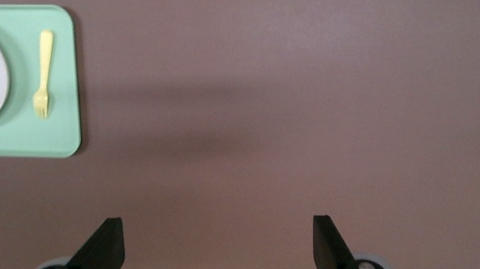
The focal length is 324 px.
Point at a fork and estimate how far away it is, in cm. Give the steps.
Location: (44, 73)
Endpoints: (40, 116), (46, 29)
Size in the image = √((46 − 40)² + (116 − 29)²) = 87 px
Real size ≈ 15.5 cm
Distance = focal length × real size / size in the image = 324 × 15.5 / 87 = 57.7 cm
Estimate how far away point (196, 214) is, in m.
0.59
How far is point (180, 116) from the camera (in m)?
0.56
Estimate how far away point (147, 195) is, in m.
0.59
